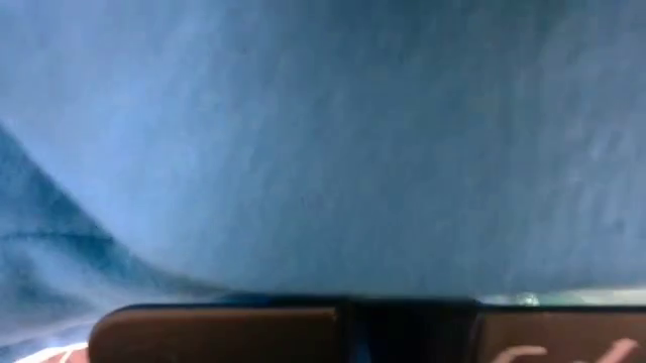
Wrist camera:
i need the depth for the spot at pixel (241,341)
3.6 centimetres
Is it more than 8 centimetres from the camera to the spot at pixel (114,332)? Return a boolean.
False
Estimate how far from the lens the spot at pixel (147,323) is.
3.6 centimetres
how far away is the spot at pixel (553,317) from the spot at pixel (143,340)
4.6 centimetres
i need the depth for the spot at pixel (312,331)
3.6 centimetres
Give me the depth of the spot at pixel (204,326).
3.6 centimetres
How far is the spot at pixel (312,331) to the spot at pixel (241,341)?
0.8 centimetres
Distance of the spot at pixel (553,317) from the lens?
3.6 centimetres
